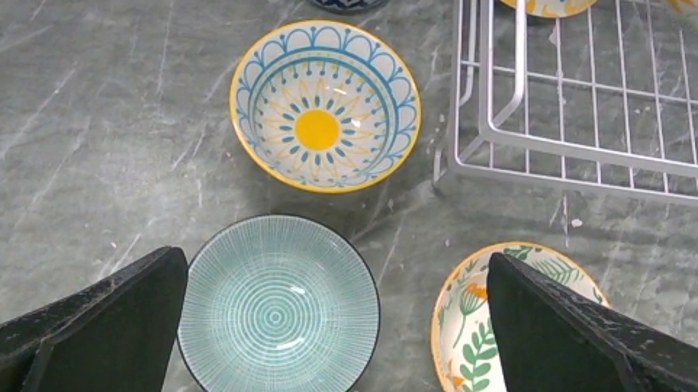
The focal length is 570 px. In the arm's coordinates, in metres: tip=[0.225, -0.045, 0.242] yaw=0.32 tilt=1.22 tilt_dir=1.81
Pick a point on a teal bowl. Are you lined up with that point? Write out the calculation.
Teal bowl: at (278, 315)
Going straight down, the gripper lands at: (281, 337)
Offset right in the picture ≈ -0.003 m
Offset up in the picture ≈ 0.013 m
Picture right, in the arm's axes = (cos(yaw), sin(yaw)) = (cos(0.32), sin(0.32)) = (0.949, 0.315)
Picture up, in the arm's axes = (-sin(yaw), cos(yaw)) = (-0.315, 0.949)
Move = offset right × picture right + offset up × picture up = -0.003 × (0.949, 0.315) + 0.013 × (-0.315, 0.949) = (-0.007, 0.011) m
New position = tip + move = (0.225, -0.045) + (-0.007, 0.011) = (0.218, -0.034) m
Distance to move = √((-0.007)² + 0.011²) = 0.013 m
Lined up (within 0.02 m)? 0.013 < 0.02, so yes
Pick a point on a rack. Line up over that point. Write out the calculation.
Rack: at (603, 151)
Going straight down, the gripper lands at: (281, 337)
Offset right in the picture ≈ 0.171 m
Offset up in the picture ≈ 0.096 m
Picture right, in the arm's axes = (cos(yaw), sin(yaw)) = (cos(0.32), sin(0.32)) = (0.949, 0.315)
Picture up, in the arm's axes = (-sin(yaw), cos(yaw)) = (-0.315, 0.949)
Move = offset right × picture right + offset up × picture up = 0.171 × (0.949, 0.315) + 0.096 × (-0.315, 0.949) = (0.132, 0.145) m
New position = tip + move = (0.225, -0.045) + (0.132, 0.145) = (0.357, 0.100) m
Distance to move = √(0.132² + 0.145²) = 0.196 m
Already lined up (within 0.02 m)? 0.196 ≥ 0.02, so no
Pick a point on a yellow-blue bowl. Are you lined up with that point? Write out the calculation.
Yellow-blue bowl: at (324, 104)
Going straight down, the gripper lands at: (281, 337)
Offset right in the picture ≈ 0.025 m
Offset up in the picture ≈ 0.164 m
Picture right, in the arm's axes = (cos(yaw), sin(yaw)) = (cos(0.32), sin(0.32)) = (0.949, 0.315)
Picture up, in the arm's axes = (-sin(yaw), cos(yaw)) = (-0.315, 0.949)
Move = offset right × picture right + offset up × picture up = 0.025 × (0.949, 0.315) + 0.164 × (-0.315, 0.949) = (-0.028, 0.164) m
New position = tip + move = (0.225, -0.045) + (-0.028, 0.164) = (0.197, 0.119) m
Distance to move = √((-0.028)² + 0.164²) = 0.166 m
Lined up (within 0.02 m)? 0.166 ≥ 0.02, so no
